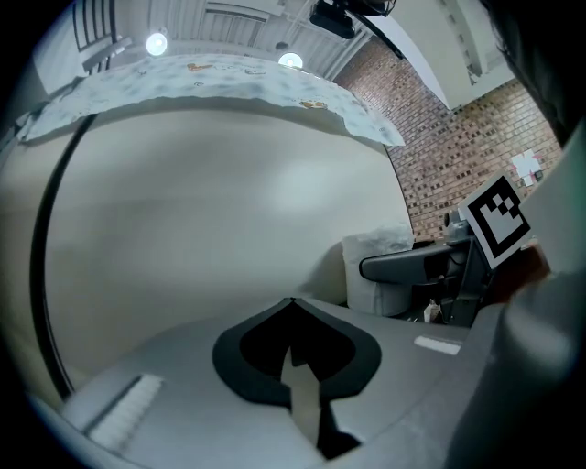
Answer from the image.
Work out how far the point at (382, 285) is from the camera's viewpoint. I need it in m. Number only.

0.126

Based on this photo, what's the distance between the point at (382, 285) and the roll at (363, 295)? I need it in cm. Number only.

2.6

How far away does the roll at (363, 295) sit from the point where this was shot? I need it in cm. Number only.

14.0

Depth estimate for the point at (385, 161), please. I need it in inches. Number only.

13.8

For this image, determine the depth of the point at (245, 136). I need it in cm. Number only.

19.4

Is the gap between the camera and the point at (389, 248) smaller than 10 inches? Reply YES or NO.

YES

